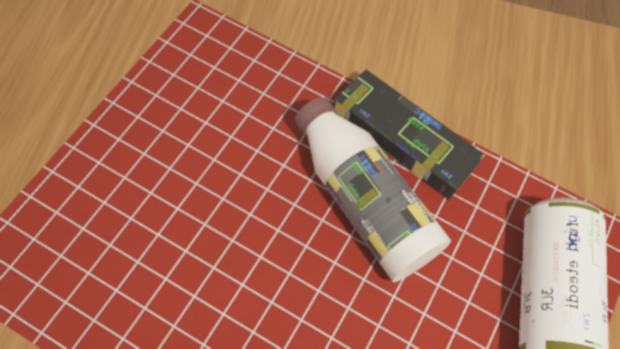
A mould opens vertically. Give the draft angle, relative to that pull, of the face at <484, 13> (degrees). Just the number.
90
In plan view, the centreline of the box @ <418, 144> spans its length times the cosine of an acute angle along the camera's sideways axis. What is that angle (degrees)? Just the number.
40
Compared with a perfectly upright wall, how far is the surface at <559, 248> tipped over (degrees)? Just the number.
61
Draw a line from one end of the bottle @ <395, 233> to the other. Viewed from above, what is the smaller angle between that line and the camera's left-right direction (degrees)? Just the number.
57
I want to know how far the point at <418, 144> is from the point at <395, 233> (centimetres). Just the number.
9
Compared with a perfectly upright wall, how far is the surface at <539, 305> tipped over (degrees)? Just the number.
33
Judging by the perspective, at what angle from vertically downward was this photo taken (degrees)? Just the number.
27
